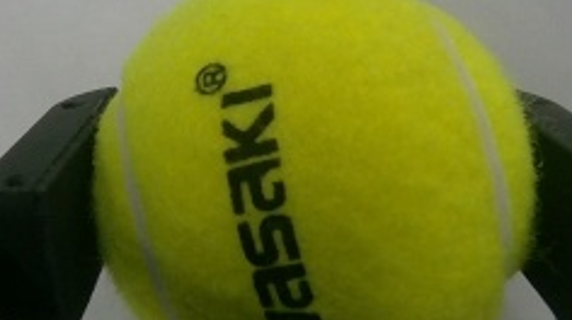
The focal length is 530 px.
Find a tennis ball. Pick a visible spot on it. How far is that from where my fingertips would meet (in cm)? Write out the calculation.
Where the fingertips would meet: at (302, 163), depth ≈ 11.2 cm
Tennis ball: at (313, 168), depth ≈ 6.4 cm
Ahead = object depth - fingertip depth = 6.4 - 11.2 = -4.8 cm
Right of the fingertips ≈ -0.2 cm
Down from the fingertips ≈ -0.2 cm
Total distance = sqrt(ahead^2 + right^2 + down^2) = sqrt((-4.8)^2 + (-0.2)^2 + (-0.2)^2) = 4.8 cm
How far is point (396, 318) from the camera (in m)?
0.066
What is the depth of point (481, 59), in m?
0.073
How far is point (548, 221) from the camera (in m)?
0.084
